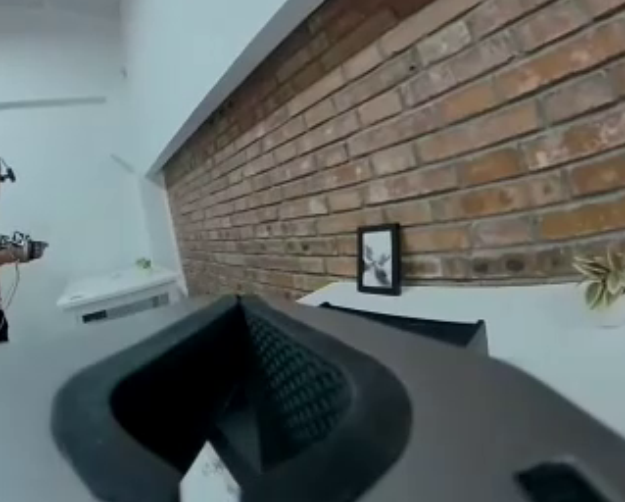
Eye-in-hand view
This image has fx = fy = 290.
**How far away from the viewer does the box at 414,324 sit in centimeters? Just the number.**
36.3

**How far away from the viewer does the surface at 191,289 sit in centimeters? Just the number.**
204.6

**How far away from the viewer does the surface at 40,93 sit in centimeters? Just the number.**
140.6

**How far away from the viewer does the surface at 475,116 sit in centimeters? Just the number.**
47.1

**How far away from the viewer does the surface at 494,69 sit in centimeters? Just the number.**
41.4

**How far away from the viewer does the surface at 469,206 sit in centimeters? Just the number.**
54.2

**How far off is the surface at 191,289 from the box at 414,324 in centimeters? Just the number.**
194.9

